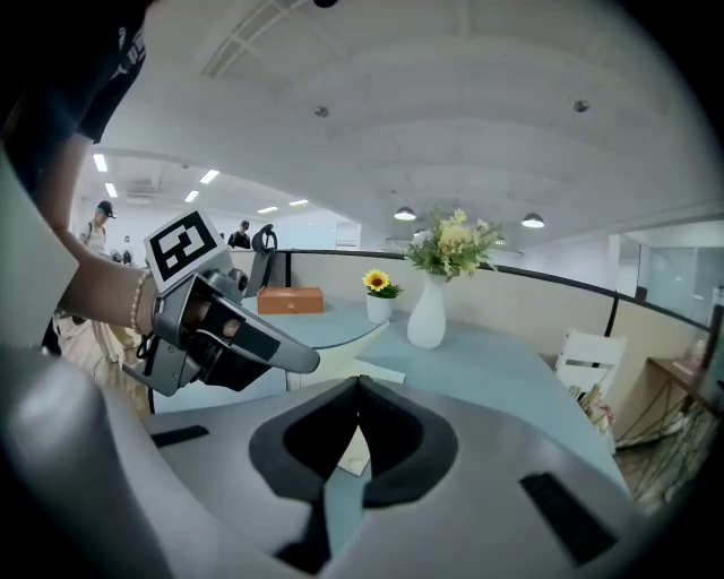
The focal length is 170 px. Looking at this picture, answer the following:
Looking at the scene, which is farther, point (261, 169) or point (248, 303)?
point (261, 169)

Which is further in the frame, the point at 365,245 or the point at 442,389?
the point at 365,245

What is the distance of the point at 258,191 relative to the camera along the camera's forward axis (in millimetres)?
3905

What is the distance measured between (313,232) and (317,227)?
192 millimetres

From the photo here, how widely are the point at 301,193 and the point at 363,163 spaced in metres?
1.801

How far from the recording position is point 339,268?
2.904ft

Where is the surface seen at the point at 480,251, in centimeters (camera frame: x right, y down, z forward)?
(24.6, -8.6, 30.8)

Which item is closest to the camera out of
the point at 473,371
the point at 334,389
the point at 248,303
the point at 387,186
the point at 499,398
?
the point at 334,389

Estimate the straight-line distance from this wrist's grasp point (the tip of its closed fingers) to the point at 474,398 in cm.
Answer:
29.2

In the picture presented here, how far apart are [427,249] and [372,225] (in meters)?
5.264

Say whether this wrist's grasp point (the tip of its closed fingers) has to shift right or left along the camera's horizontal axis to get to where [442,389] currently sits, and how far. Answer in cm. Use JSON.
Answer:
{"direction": "right", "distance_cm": 16.0}

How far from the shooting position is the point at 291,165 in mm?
2402

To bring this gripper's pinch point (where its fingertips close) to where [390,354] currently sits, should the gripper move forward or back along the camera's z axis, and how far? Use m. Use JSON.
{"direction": "forward", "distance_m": 0.291}

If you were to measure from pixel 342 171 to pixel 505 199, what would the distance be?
4.354 m

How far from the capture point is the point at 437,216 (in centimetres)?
37.2

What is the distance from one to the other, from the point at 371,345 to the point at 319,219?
5.790m

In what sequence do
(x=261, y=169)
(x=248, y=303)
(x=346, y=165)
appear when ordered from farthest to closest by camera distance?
(x=346, y=165) > (x=261, y=169) > (x=248, y=303)

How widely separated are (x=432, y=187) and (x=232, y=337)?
533.7 centimetres

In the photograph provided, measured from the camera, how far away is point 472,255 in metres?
0.316

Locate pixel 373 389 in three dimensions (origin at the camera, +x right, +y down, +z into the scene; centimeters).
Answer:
(0.7, 5.3, 8.7)

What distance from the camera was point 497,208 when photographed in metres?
3.959

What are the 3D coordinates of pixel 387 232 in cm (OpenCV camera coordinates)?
(94.9, -223.3, 601.9)

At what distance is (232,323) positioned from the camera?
114 mm

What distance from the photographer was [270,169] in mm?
2166

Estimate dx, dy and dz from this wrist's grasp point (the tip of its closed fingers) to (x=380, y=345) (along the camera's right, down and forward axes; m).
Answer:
(0.058, 0.086, 0.333)

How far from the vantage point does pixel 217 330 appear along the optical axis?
0.358 ft
